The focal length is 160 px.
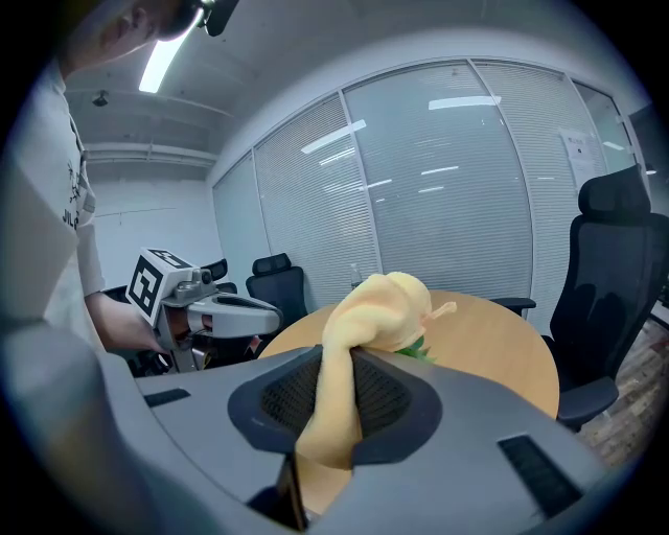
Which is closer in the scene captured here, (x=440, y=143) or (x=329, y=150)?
(x=440, y=143)

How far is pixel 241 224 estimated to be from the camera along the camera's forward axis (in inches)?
67.41

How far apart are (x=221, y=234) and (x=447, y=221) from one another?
2638 millimetres

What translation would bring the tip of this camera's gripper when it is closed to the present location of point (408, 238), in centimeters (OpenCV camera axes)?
(49.2, -24.2, 89.9)

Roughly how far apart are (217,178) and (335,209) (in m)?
1.989

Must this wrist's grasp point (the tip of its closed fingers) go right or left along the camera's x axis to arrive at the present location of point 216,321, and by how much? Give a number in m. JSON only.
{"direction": "left", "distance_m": 0.106}

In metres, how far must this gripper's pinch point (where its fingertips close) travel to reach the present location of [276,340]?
0.661

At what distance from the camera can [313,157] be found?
1167mm

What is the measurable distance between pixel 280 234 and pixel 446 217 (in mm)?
1382

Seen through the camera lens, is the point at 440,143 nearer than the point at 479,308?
No

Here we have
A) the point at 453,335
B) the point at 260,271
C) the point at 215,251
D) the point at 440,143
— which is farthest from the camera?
the point at 215,251

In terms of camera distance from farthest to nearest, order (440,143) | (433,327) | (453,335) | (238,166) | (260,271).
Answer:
(238,166) → (260,271) → (440,143) → (433,327) → (453,335)

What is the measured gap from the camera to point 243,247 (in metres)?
1.776

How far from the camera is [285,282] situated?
1.367 metres

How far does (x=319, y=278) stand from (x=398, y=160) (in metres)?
1.104

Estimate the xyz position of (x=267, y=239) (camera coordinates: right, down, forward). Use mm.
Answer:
(-722, -281, 1560)

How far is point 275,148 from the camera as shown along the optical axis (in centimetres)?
130.9

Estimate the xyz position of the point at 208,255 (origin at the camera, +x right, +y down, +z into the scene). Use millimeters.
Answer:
(-1838, -161, 1912)

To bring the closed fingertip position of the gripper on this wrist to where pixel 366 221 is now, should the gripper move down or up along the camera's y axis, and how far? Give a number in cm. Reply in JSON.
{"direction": "up", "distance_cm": 38.1}

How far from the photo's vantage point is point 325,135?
3.542ft

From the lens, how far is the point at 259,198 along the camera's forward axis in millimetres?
1499

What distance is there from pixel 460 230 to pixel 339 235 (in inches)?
33.51

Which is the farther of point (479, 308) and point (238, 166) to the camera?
point (238, 166)

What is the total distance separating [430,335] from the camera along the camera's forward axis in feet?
1.534

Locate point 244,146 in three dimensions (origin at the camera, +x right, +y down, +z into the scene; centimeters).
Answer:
(-111.9, -145.7, 148.4)

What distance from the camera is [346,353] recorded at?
0.097 meters

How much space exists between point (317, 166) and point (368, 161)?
428 millimetres
